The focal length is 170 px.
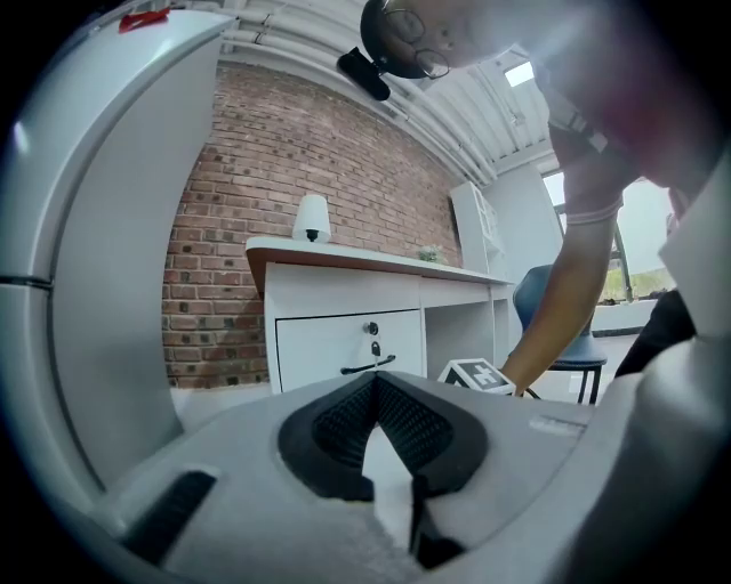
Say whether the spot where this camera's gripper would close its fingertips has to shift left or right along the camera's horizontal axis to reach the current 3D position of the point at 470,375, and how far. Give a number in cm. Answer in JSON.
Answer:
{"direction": "right", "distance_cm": 10.4}

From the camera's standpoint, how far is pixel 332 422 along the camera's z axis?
0.209ft

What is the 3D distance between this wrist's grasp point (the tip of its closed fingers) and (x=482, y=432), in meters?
0.075

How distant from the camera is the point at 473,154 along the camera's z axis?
5.493ft

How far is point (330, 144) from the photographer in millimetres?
907

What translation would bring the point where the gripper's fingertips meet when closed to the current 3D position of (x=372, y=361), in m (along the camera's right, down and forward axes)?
(0.001, 0.074, 0.184)

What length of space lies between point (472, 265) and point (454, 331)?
3.378ft

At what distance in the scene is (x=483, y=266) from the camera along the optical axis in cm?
145.7

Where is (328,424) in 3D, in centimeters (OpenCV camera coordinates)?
(-1.7, 5.7, 6.1)

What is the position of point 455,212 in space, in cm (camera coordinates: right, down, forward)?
(94.4, -83.6, 165.1)

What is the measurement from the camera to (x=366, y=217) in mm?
1013

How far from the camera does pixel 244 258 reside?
0.617 m

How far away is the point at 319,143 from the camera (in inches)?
33.87

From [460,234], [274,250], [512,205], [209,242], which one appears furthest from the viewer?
[512,205]

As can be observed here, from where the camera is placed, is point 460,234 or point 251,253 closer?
point 251,253

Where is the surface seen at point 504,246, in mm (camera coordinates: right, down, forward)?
(2020, -637, 2117)

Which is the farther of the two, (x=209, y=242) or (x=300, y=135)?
(x=300, y=135)

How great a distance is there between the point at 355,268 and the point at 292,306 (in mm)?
118

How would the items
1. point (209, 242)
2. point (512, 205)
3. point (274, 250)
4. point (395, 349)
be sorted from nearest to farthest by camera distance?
point (274, 250)
point (395, 349)
point (209, 242)
point (512, 205)

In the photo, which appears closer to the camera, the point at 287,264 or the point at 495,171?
the point at 287,264

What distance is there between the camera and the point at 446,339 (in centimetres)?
86.7

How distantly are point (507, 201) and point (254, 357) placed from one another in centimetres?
341.8

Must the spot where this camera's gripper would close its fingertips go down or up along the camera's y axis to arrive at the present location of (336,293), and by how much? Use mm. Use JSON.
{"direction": "up", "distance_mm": 47}

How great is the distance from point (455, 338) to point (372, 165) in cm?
127.2

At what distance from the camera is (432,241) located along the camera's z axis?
1423 millimetres

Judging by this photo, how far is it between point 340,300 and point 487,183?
3.227 meters

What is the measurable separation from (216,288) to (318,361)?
0.606m
